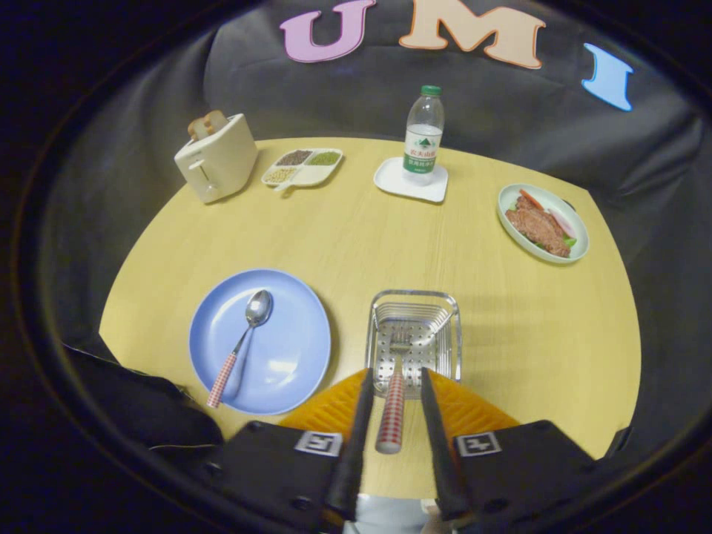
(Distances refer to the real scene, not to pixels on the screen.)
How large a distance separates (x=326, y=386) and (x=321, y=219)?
0.29 metres

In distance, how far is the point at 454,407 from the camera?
86 mm

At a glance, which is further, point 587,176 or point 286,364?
point 587,176

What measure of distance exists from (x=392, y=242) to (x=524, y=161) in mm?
525

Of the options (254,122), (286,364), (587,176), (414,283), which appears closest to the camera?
(286,364)

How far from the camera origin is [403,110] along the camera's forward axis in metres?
0.52

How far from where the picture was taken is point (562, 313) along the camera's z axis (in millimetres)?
265

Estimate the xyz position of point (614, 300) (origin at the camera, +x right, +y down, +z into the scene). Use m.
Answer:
(0.472, 0.068, 0.252)

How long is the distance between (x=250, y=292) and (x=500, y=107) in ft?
2.32

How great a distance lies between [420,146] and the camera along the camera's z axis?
0.35 metres

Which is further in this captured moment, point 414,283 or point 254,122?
point 254,122

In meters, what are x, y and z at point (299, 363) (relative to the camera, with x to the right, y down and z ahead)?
(-0.075, 0.132, 0.272)

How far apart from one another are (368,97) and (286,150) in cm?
27.4

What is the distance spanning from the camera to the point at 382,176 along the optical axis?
44.8 centimetres

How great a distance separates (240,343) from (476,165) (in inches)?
23.92

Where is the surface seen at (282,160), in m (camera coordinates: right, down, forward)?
(-0.184, -0.283, 0.505)

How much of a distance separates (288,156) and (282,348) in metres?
0.48

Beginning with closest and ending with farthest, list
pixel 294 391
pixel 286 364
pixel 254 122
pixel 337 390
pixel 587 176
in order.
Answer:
pixel 337 390, pixel 294 391, pixel 286 364, pixel 587 176, pixel 254 122

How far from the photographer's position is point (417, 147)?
0.36 meters

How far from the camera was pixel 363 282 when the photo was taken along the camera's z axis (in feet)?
1.10

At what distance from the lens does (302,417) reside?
8.6 centimetres

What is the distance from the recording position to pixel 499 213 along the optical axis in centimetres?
35.8

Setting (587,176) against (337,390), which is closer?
(337,390)
